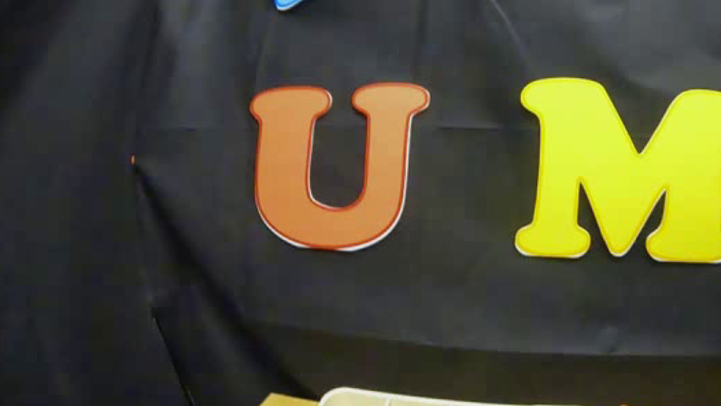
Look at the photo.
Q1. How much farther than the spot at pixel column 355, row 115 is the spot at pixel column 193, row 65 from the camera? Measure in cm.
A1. Approx. 13.5 cm.

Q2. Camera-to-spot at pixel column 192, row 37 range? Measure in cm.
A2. Approx. 79.0 cm.

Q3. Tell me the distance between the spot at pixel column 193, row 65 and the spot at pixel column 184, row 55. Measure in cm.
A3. Approx. 4.7 cm.

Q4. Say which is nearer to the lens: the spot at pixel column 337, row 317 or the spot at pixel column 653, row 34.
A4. The spot at pixel column 653, row 34.

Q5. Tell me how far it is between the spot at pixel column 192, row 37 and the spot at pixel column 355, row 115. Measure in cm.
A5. Approx. 44.8 cm.

